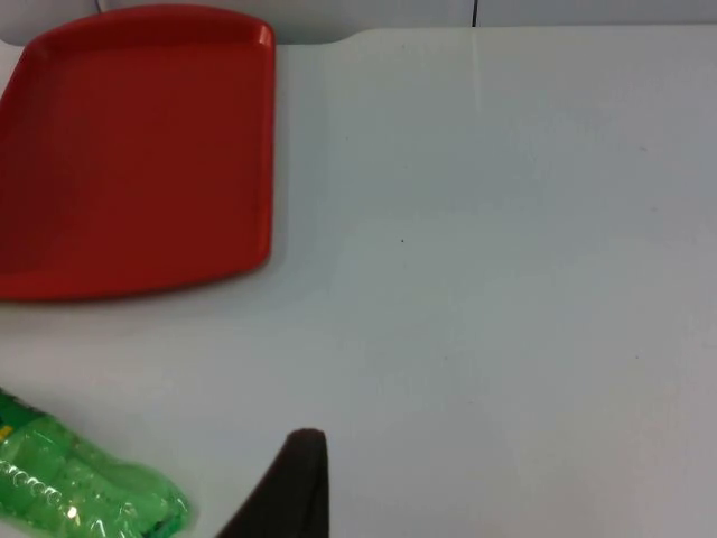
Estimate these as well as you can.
Query: What is the Euclidean distance between the tray seen at (136,147) and the larger bottle seen at (84,488), in mm? A rough figure will do.
Result: 342
Query: Taking 400 mm as the threshold, is the tray seen at (136,147) beyond it from the camera? Write 1 for yes and 0 for no.
Result: 1
Query: Find the distance between the spot at (121,100) and the camera. (Unit: mm) A rough figure will do.
Result: 658
Query: Between the spot at (305,187) and the spot at (223,356), how far is it, in mm? A rough figure will do.
Result: 176
